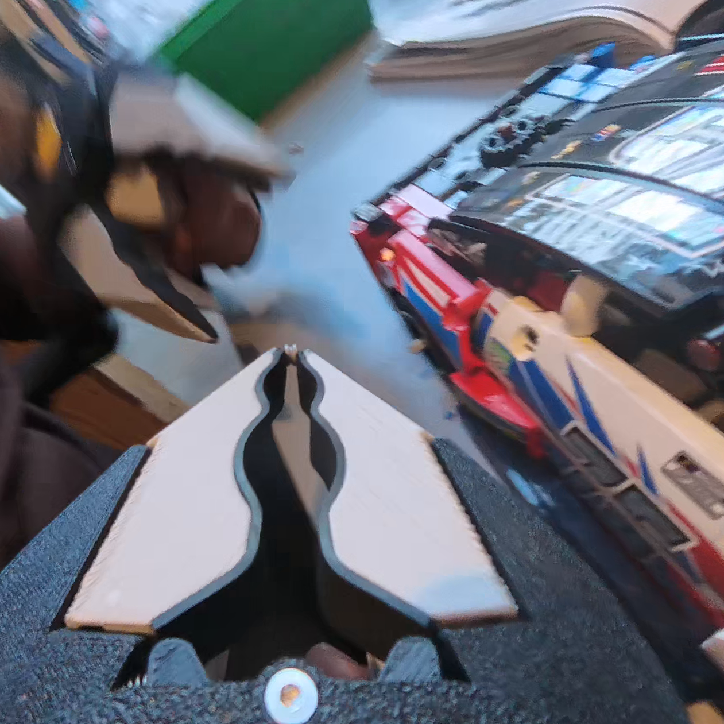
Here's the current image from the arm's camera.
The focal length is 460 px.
Distance of the car at (580, 417) from the lens?
A) 2.1 inches
B) 1.0 inches
C) 4.6 inches
D) 10.1 inches
C)
how far is the car at (580, 417) from the point at (156, 77) in real life
A) 7.4 inches
B) 12.5 inches
A)
dist the point at (564, 154) to the green bin at (281, 23)?
A) 66.7 inches
B) 18.6 inches
C) 35.3 inches
B)
whether the green bin at (281, 23) is farther from the viewer than the point at (301, 450)
A) Yes
B) No
A)
Please report the distance between the lens and the point at (240, 546).
A) 5.7 inches
B) 11.9 inches
C) 2.7 inches
D) 1.3 inches
C)
Which is at a greater distance from the camera, the point at (393, 50) or the point at (564, 154)?
A) the point at (393, 50)
B) the point at (564, 154)
A)
Camera distance of the point at (168, 275)?
A) 8.7 inches
B) 5.7 inches
A)
Compute the depth of the point at (348, 430) in camera coordinates.
A) 0.6 inches
B) 1.1 inches
C) 3.9 inches
D) 2.1 inches
C)
